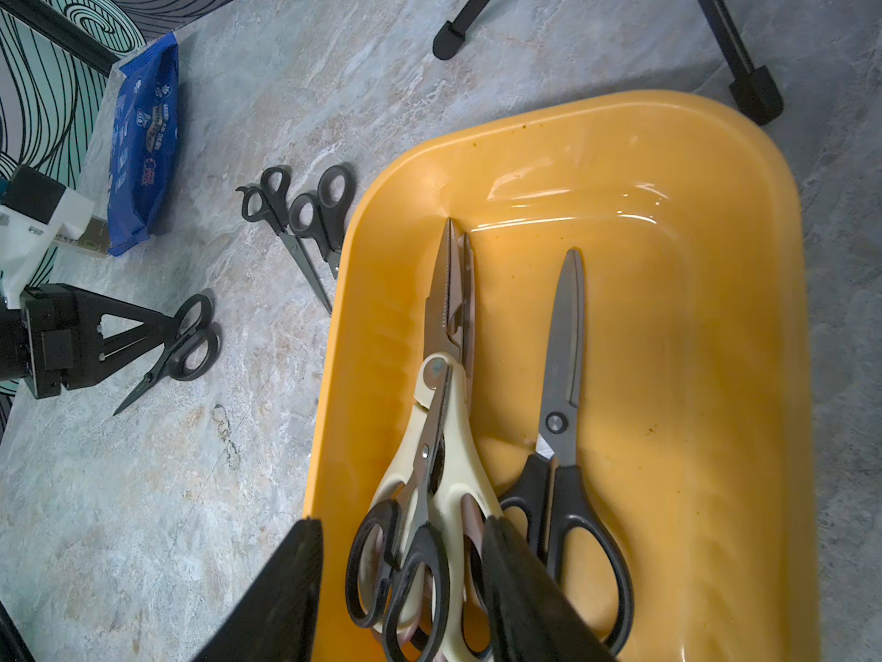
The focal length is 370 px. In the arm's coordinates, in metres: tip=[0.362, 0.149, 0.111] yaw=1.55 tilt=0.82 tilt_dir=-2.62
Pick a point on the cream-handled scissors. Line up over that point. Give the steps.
Cream-handled scissors: pixel (452, 458)
Where the gripper would land: (480, 489)
Offset right in the image ≈ -0.013 m
Offset up in the image ≈ 0.011 m
Image right, in the arm's axes = (cos(yaw), sin(yaw)) = (cos(1.55), sin(1.55)) = (0.021, 1.000)
Image up, in the arm's axes = (-sin(yaw), cos(yaw)) = (-1.000, 0.021)
Move = offset right * image right + offset up * image up = -0.013 * (0.021, 1.000) + 0.011 * (-1.000, 0.021) = (-0.011, -0.013) m
Goal = tip + move = (0.362, 0.149) + (-0.011, -0.013) = (0.351, 0.136) m
Length of the move = sqrt((-0.011)^2 + (-0.013)^2) = 0.017 m
Lined up already (within 0.02 m)? 0.017 < 0.02, so yes
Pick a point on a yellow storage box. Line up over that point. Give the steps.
Yellow storage box: pixel (704, 345)
Where the gripper would land: (480, 489)
Offset right in the image ≈ 0.086 m
Offset up in the image ≈ 0.055 m
Image right, in the arm's axes = (cos(yaw), sin(yaw)) = (cos(1.55), sin(1.55)) = (0.021, 1.000)
Image up, in the arm's axes = (-sin(yaw), cos(yaw)) = (-1.000, 0.021)
Move = offset right * image right + offset up * image up = 0.086 * (0.021, 1.000) + 0.055 * (-1.000, 0.021) = (-0.053, 0.087) m
Goal = tip + move = (0.362, 0.149) + (-0.053, 0.087) = (0.309, 0.236) m
Length of the move = sqrt((-0.053)^2 + 0.087^2) = 0.102 m
Lined up already (within 0.02 m)? 0.102 >= 0.02, so no
